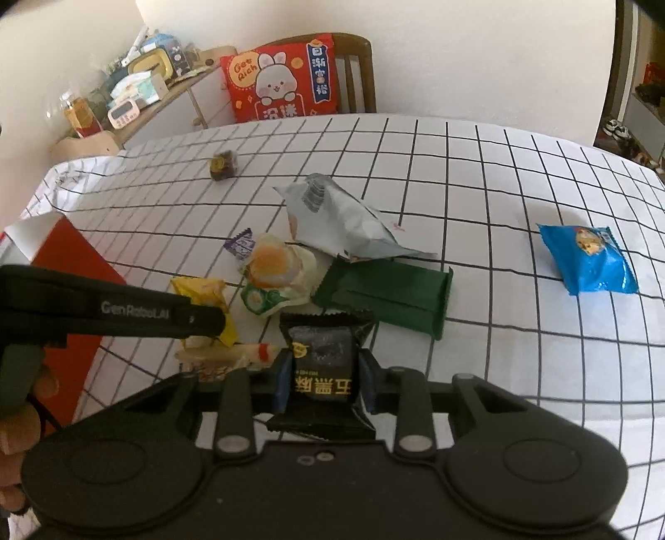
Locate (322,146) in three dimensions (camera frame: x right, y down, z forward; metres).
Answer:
(-0.007, -0.165, 0.344)

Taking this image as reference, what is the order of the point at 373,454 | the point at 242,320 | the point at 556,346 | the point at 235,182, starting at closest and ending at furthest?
the point at 373,454 → the point at 556,346 → the point at 242,320 → the point at 235,182

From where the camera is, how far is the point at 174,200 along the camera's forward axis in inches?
13.84

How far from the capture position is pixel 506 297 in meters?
0.202

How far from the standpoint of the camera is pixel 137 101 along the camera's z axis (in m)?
0.587

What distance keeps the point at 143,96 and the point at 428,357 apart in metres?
0.861

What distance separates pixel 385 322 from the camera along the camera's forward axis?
0.678ft

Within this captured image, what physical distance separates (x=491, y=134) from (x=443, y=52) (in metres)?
0.671

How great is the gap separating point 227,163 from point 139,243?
14.1cm

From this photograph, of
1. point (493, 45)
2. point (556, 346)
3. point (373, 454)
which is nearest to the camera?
point (373, 454)

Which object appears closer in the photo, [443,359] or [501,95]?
[443,359]

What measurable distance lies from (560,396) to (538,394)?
1.8 centimetres

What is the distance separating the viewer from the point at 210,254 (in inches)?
11.00

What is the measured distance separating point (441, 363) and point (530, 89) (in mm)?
1057

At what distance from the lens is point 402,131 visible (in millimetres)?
338

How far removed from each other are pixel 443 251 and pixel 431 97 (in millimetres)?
885

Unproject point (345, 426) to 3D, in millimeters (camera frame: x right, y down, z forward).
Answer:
(6, 53, 108)

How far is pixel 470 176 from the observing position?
0.909 feet

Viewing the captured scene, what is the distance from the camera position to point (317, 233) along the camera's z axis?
24.6cm

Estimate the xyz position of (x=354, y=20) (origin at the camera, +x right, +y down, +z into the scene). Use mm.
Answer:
(77, -793, 674)

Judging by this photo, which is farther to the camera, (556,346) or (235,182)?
(235,182)

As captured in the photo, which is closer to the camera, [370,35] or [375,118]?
[375,118]

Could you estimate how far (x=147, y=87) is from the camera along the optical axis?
1.897 feet
